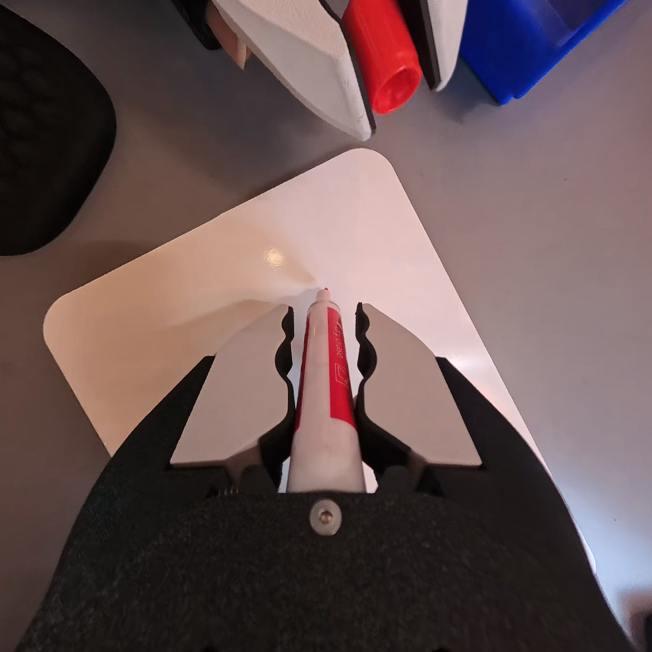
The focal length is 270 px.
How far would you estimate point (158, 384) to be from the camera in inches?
6.42

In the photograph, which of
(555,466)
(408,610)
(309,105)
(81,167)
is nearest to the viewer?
(408,610)

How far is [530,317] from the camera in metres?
0.178

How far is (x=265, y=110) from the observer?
168 mm

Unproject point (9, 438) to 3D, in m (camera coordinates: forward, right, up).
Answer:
(0.159, -0.184, -0.065)

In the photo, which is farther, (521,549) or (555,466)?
(555,466)

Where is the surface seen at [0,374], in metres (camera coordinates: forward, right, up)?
(0.159, -0.189, -0.028)

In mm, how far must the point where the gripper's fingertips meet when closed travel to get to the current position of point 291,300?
32

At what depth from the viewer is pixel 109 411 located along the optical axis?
16.1 centimetres

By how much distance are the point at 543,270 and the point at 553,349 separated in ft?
0.170

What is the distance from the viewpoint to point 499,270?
0.177 meters

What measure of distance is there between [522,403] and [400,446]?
158 millimetres

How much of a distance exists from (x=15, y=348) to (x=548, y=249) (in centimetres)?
33.2

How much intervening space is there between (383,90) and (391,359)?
84 mm

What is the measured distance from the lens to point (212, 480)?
59 millimetres

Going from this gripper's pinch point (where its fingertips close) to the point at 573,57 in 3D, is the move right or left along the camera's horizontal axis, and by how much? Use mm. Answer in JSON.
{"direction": "right", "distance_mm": 163}

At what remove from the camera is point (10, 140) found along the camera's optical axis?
143 mm

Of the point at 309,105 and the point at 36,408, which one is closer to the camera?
the point at 309,105

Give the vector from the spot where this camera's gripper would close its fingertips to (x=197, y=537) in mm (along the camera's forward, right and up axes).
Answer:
(-97, -22, -45)

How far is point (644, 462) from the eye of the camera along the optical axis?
0.182 metres

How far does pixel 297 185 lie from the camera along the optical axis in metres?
0.168

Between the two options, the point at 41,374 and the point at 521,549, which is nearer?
the point at 521,549

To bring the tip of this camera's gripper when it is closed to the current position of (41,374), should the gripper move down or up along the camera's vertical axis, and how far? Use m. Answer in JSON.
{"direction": "down", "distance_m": 0.037}

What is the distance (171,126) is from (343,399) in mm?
192

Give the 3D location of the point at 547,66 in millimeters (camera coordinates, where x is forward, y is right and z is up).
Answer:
(130, 105, 123)

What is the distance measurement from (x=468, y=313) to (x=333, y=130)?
142 mm

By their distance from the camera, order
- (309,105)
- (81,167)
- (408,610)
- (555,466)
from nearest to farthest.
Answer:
(408,610), (309,105), (81,167), (555,466)
